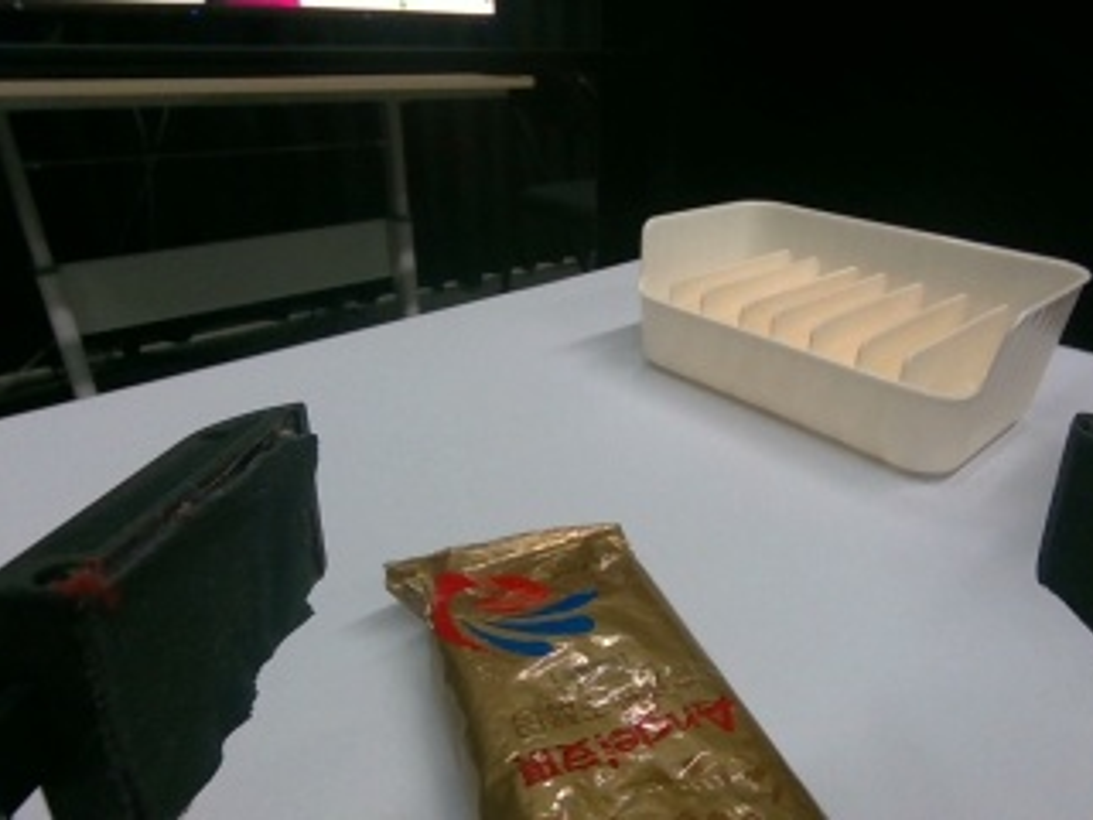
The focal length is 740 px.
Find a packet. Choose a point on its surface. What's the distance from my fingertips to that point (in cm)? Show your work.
Where the fingertips would meet: at (674, 459), depth ≈ 11.4 cm
Packet: at (606, 681), depth ≈ 22.3 cm
Forward = object depth - fingertip depth = 22.3 - 11.4 = 10.9 cm
Right of the fingertips ≈ -1.1 cm
Down from the fingertips ≈ 7.4 cm
Total distance = sqrt(forward^2 + right^2 + down^2) = sqrt(10.9^2 + (-1.1)^2 + 7.4^2) = 13.2 cm
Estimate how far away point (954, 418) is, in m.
0.353
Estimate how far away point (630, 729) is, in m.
0.209
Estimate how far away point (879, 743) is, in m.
0.236
